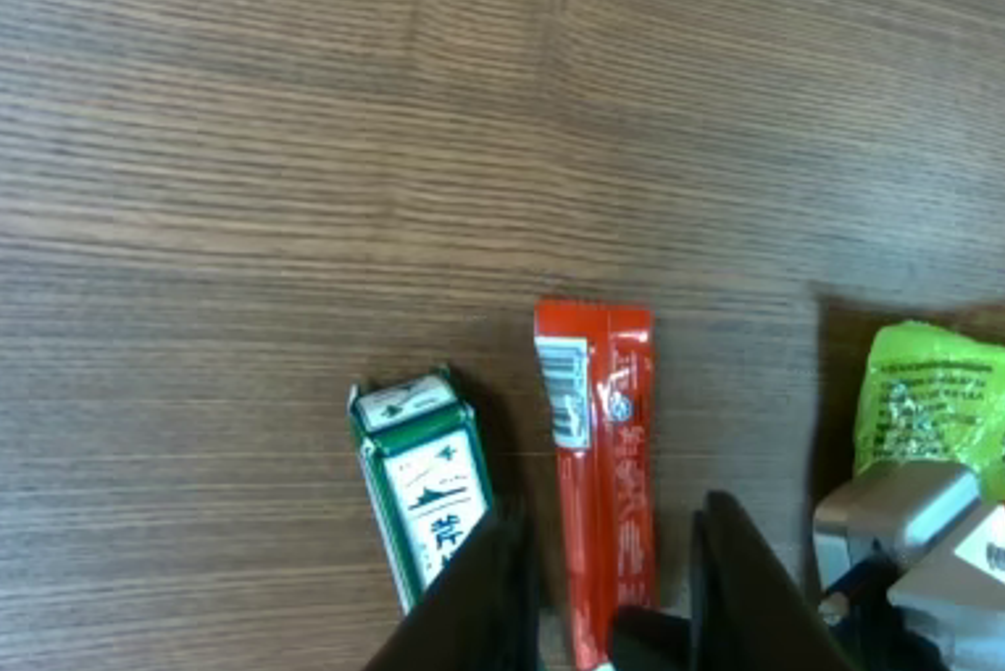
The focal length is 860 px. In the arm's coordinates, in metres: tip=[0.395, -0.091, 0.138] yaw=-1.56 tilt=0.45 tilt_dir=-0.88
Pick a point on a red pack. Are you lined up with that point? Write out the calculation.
Red pack: pixel (593, 338)
Where the gripper would land: (424, 266)
Gap right in the picture ≈ 0.042 m
Gap up in the picture ≈ -0.017 m
Picture right, in the arm's axes = (cos(yaw), sin(yaw)) = (cos(-1.56), sin(-1.56)) = (0.011, -1.000)
Picture up, in the arm's axes = (-sin(yaw), cos(yaw)) = (1.000, 0.011)
Move = gap right × picture right + gap up × picture up = 0.042 × (0.011, -1.000) + (-0.017) × (1.000, 0.011) = (-0.017, -0.042) m
Goal = tip + move = (0.395, -0.091) + (-0.017, -0.042) = (0.378, -0.133) m
Length of the move = √((-0.017)² + (-0.042)²) = 0.045 m
Lined up (within 0.02 m)? 0.045 ≥ 0.02, so no
